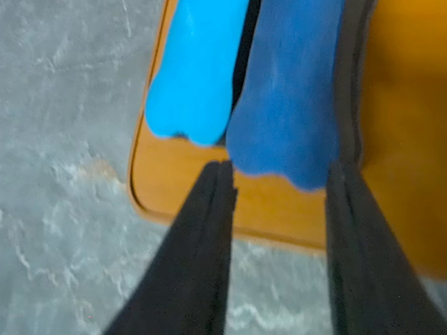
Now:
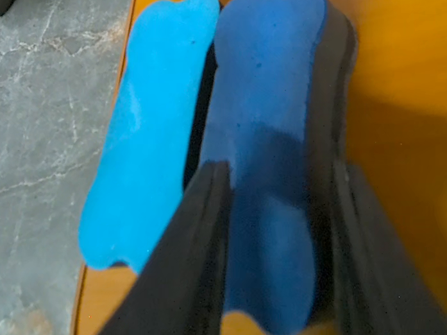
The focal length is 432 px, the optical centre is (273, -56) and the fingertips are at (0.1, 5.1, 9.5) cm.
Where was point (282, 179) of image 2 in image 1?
[315, 83]
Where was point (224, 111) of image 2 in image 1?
[269, 31]
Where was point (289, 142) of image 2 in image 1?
[322, 58]
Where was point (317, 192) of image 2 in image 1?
[340, 96]
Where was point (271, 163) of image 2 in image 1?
[307, 71]
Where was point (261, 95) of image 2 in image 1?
[300, 21]
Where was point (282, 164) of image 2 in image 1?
[316, 73]
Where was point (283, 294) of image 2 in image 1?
[311, 166]
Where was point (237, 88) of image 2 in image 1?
[280, 14]
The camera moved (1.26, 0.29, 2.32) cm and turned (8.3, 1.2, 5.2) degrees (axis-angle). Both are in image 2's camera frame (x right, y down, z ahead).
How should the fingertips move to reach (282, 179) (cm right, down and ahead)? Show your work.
Same point in image 1: (315, 83)
Lens distortion: small
With the camera's turn undone = (315, 83) rotated by (-8.3, -1.2, -5.2) degrees = (324, 151)
Parallax in x = 324 − 282 = 42 px
Pixels from centre = 324 − 273 = 51 px
Depth = (focal length × move right − pixels from centre × move ahead) / parallax = (432 × 1.26 − 51 × 2.32) / 42 = (544.32 − 118.32) / 42 = 426 / 42 = 10.1 cm
Right of the camera ≈ 0.2 cm
Down from the camera ≈ 5.1 cm
From the fingertips = (right, down, depth) − fingertips = (0.2, 5.1, 10.1) − (0.1, 5.1, 9.5) = (0.1, 0.0, 0.6) cm
Between the fingers? yes
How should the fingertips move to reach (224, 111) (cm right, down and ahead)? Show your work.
Same point in image 1: (269, 31)
Lens distortion: small
With the camera's turn undone = (269, 31) rotated by (-8.3, -1.2, -5.2) degrees = (271, 99)
Parallax in x = 271 − 224 = 47 px
Pixels from centre = 271 − 273 = -2 px
Depth = (focal length × move right − pixels from centre × move ahead) / parallax = (432 × 1.26 − (-2) × 2.32) / 47 = (544.32 − (-4.64)) / 47 = 548.96 / 47 = 11.7 cm
Right of the camera ≈ -1.3 cm
Down from the camera ≈ 4.2 cm
From the fingertips = (right, down, depth) − fingertips = (-1.3, 4.2, 11.7) − (0.1, 5.1, 9.5) = (-1.4, -0.9, 2.2) cm
Between the fingers? no
